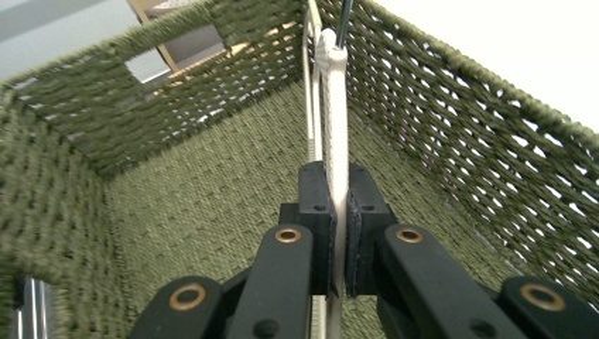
lens-to-point at (464,311) distance (centimetres):
5.1
the green woven basket at (163,205) vs the point at (410,250) farther:
green woven basket at (163,205)
nearer item, the point at (318,226) vs the point at (245,249):
point at (318,226)
the point at (424,288) z distance from camera (centimetres):
5.6
the point at (33,23) z distance from camera (centimetres):
102.8
straight-line distance the point at (464,311) to the green woven basket at (163,205) (centimetres):
27.6
